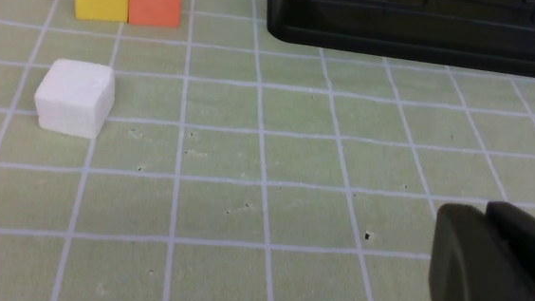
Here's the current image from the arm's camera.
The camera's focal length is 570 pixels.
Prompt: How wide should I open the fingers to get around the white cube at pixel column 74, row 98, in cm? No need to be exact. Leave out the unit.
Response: 4

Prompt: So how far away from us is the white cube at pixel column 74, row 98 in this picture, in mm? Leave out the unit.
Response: 318

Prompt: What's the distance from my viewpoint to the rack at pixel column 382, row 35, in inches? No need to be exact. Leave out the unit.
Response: 17

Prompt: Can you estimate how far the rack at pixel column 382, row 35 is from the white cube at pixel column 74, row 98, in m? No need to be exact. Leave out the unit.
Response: 0.23

